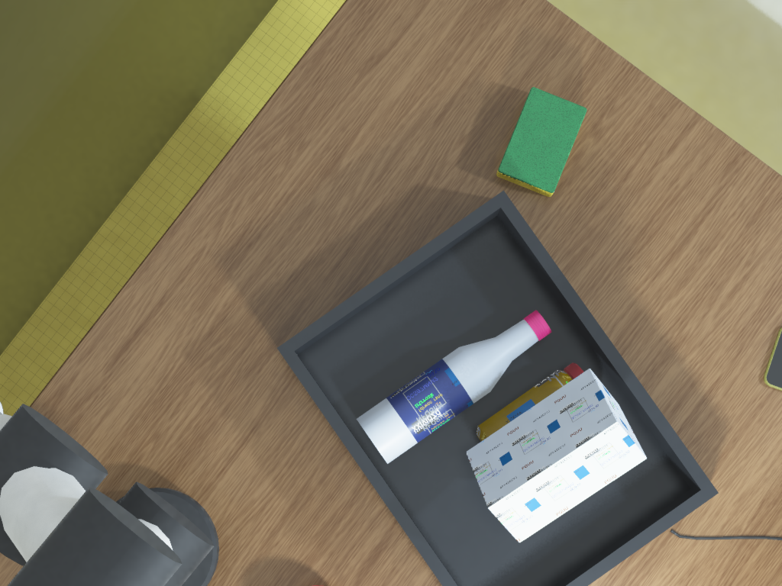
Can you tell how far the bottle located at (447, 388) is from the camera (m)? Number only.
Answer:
2.1
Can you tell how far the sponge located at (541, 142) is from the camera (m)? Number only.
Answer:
2.1
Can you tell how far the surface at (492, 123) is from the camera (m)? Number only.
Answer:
2.2
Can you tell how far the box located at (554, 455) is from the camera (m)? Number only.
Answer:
2.0
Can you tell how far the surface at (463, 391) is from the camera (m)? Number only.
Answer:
2.1
